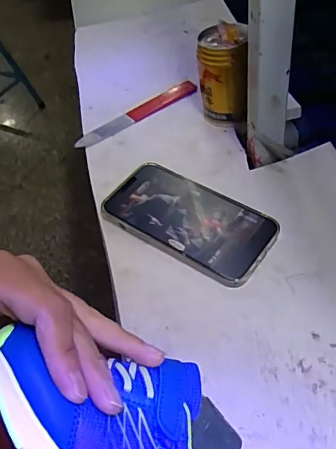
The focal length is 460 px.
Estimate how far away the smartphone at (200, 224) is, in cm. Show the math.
Edge pixels: (121, 183), (263, 259)
Real span across the view ≈ 15.3 cm
Apparent span = √((263 − 121)² + (259 − 183)²) = 161 px
Distance from the camera = focal length × real span / apparent span = 460 × 15.3 / 161 = 43.7 cm
